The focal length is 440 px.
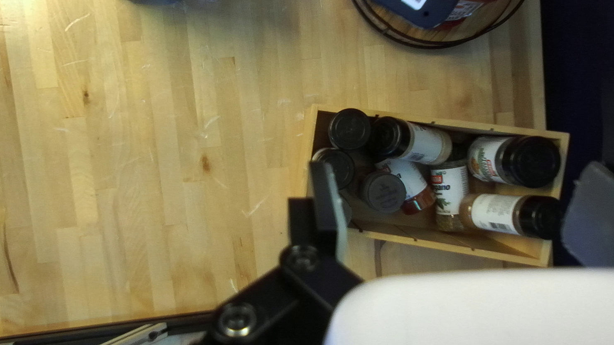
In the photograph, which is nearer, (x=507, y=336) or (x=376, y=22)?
(x=507, y=336)

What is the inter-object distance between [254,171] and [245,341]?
47.9cm

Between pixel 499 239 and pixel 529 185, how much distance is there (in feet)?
0.33

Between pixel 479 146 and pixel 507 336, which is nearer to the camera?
pixel 507 336

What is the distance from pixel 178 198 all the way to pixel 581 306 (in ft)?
1.73

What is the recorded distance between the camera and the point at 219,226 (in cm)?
57.4

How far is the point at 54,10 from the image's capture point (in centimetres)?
52.7

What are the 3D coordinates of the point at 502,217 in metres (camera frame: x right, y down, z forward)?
(0.209, 0.049, 0.487)

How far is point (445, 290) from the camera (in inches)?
3.58

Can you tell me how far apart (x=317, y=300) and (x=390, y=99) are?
51.3 cm

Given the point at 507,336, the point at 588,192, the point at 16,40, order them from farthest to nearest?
the point at 16,40
the point at 588,192
the point at 507,336

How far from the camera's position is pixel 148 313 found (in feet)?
1.87

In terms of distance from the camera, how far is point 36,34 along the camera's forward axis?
0.53 metres

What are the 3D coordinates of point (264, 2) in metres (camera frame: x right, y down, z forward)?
(-0.055, -0.220, 0.558)

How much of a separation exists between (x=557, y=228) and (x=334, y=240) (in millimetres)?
415

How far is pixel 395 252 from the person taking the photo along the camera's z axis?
60.3 cm

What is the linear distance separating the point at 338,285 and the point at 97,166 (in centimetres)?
52.6

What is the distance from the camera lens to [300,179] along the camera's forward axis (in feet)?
1.90

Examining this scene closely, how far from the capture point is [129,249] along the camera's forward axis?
561 millimetres

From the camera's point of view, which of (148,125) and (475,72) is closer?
(148,125)

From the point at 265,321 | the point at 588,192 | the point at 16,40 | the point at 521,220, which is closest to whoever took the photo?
the point at 265,321

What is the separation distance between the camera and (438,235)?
0.55 meters

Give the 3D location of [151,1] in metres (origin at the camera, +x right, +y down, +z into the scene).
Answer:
(-0.197, -0.217, 0.537)
